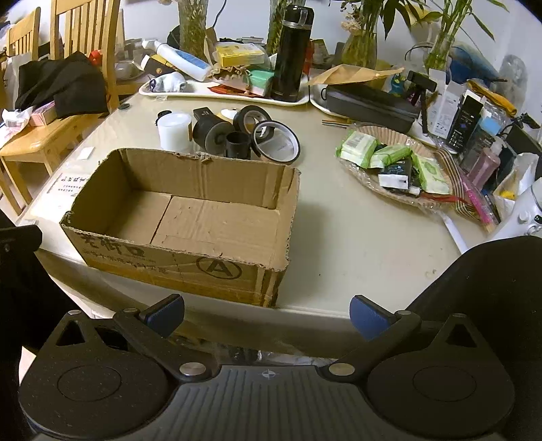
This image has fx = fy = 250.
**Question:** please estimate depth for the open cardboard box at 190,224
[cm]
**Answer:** Maybe 29.8 cm.

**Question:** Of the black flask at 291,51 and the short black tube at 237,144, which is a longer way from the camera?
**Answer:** The black flask, it's more distant.

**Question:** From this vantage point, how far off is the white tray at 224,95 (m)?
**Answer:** Roughly 0.496 m from the viewpoint.

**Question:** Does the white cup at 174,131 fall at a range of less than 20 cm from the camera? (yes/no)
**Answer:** No

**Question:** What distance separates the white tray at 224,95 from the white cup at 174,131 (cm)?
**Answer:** Somewhere around 22.8 cm.

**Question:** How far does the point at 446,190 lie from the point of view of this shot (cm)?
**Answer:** 35.9 cm.

